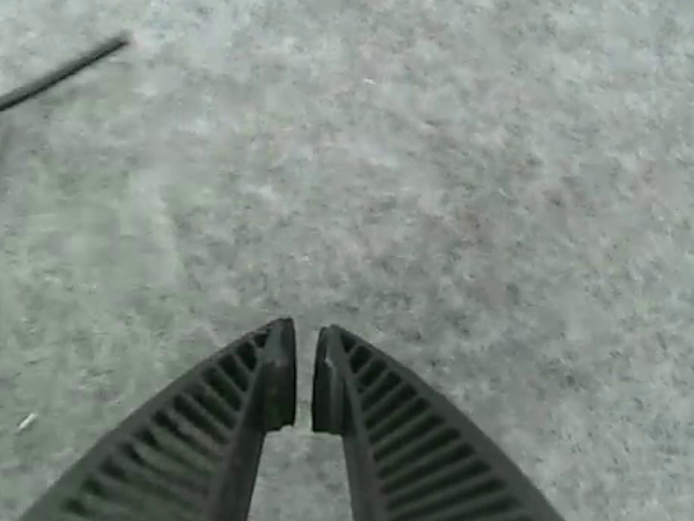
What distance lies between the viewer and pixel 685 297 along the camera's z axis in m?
0.214

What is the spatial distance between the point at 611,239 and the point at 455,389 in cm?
6.9

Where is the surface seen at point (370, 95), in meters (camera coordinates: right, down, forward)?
(0.007, -0.050, 0.208)

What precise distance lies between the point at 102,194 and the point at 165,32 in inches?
2.06

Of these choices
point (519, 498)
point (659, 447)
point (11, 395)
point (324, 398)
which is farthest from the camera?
point (659, 447)

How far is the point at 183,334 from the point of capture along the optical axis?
180 mm

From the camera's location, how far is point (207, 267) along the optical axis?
0.608 feet

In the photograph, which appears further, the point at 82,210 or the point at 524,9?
the point at 524,9

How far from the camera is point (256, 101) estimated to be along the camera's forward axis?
200mm

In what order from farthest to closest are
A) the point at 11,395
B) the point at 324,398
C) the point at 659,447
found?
the point at 659,447 > the point at 11,395 > the point at 324,398

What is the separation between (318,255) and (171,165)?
1.89 inches

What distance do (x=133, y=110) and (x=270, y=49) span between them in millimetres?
45

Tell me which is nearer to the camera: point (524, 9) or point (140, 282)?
point (140, 282)

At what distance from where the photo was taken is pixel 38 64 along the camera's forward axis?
188 mm

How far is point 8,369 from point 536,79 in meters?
0.175

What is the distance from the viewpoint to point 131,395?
0.174 metres

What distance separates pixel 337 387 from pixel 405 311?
0.257 ft

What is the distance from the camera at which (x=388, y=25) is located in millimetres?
215

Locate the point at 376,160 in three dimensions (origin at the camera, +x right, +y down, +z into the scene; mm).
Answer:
(9, -29, 203)

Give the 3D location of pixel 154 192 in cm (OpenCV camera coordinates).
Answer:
(-5.3, -1.8, 18.7)

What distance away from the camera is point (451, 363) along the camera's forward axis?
0.634ft

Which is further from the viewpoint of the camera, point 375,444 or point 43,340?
point 43,340

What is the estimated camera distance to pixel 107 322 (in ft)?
0.580
